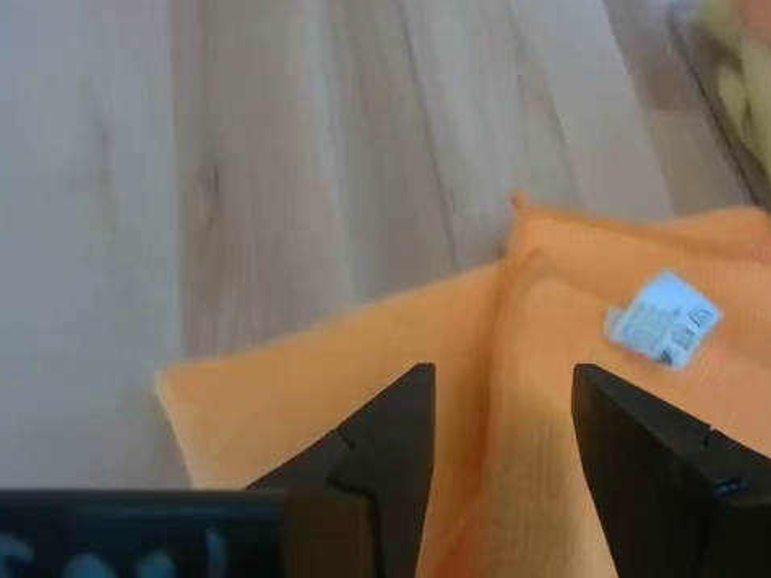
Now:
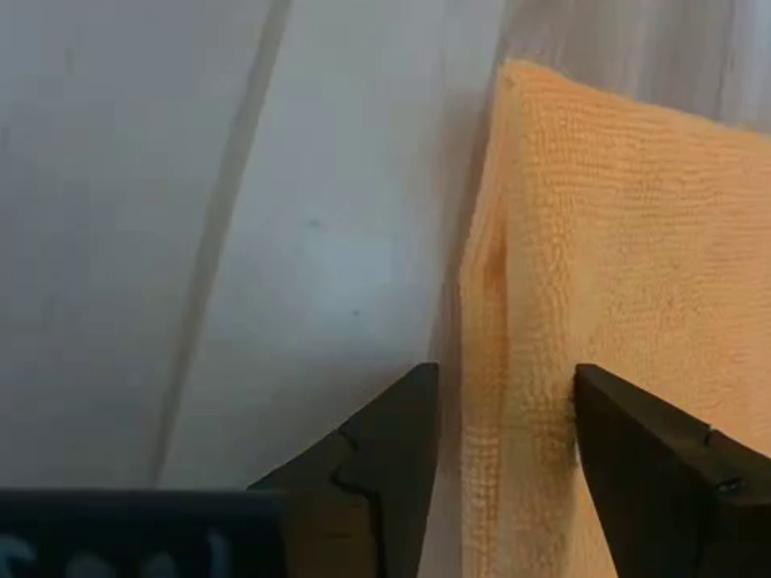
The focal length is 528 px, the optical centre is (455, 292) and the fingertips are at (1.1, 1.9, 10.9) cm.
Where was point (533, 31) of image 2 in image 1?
[218, 310]
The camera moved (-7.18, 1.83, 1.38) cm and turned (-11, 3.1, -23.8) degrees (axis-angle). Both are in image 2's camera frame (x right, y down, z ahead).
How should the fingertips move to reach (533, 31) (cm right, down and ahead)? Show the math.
In image 1: (218, 310)
Lens distortion: small
With the camera's turn undone = (218, 310) rotated by (11, -3.1, 23.8) degrees = (211, 100)
Shift in x = 211 - 533 = -322 px
Pixels from centre = 211 - 455 = -244 px
Depth = (focal length · move right - pixels from centre · move ahead) / shift = (528 · (-7.18) - (-244) · 1.38) / (-322) = (-3791.04 - (-336.72)) / (-322) = -3454.32 / (-322) = 10.7 cm
Right of the camera = (x - centre x) · depth / focal length = (533 - 455) · 10.7 / 528 = 1.6 cm
Down from the camera = (y - centre y) · depth / focal length = (31 - 292) · 10.7 / 528 = -5.3 cm
From the fingertips = (right, down, depth) - fingertips = (1.6, -5.3, 10.7) - (1.1, 1.9, 10.9) = (0.5, -7.2, -0.2) cm
Between the fingers? no
